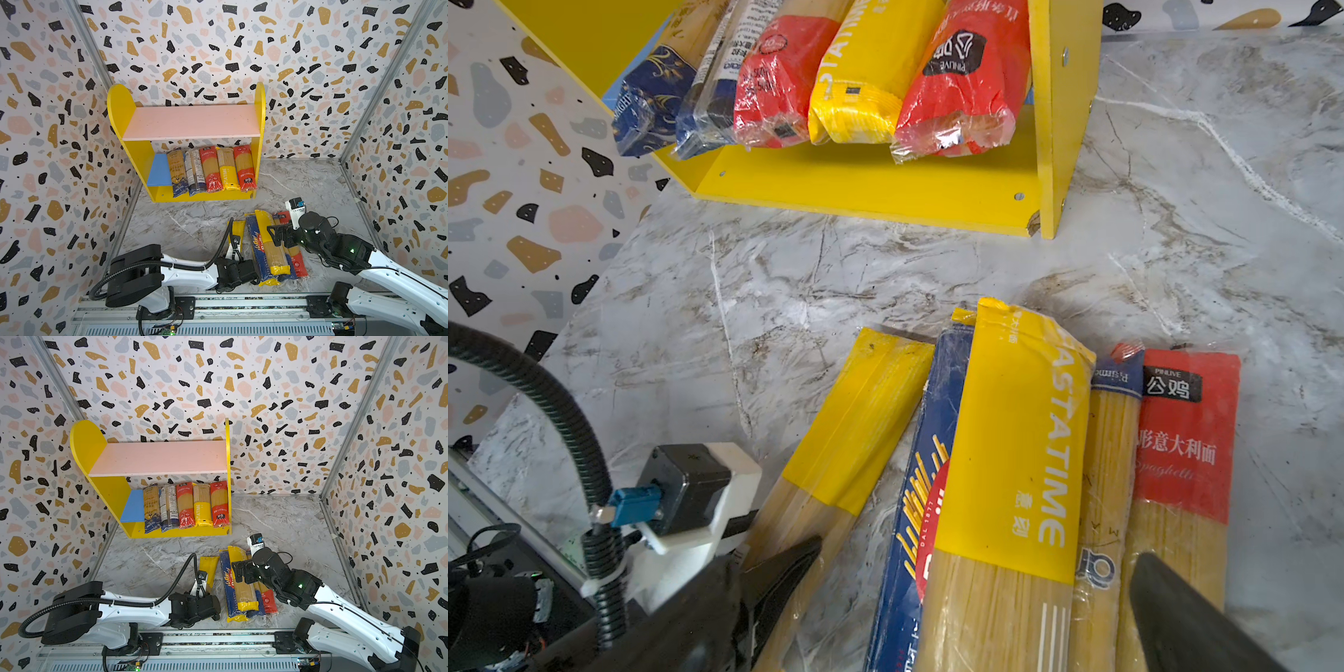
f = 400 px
**Question:** do i go right to grab the blue-labelled pack at (1108, 464)? (Y/N)
**Answer:** Y

**Question:** Estimate the distance between the fingertips and the yellow PASTATIME pack at (1015, 456).
**Answer:** Approximately 14.7 centimetres

**Question:** distance from fingertips to the red pack at (1186, 450)?
**Answer:** Approximately 22.2 centimetres

**Question:** What is the remaining forward travel for the fingers to reach the blue-labelled pack at (1108, 464)?
**Answer:** Approximately 12.8 centimetres

